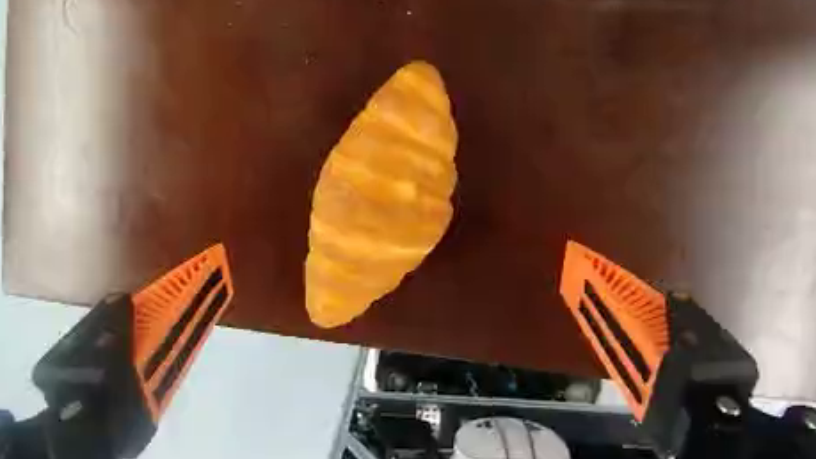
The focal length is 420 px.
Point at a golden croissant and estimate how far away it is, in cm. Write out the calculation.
Position in the image: (384, 187)
Endpoints: (372, 303), (396, 71)
Size in the image = √((396 − 372)² + (303 − 71)²) = 233 px
Actual size ≈ 11.9 cm
Distance = focal length × actual size / size in the image = 420 × 11.9 / 233 = 21.5 cm
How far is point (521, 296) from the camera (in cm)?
24.2
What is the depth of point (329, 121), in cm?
24.1
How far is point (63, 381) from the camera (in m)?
0.103
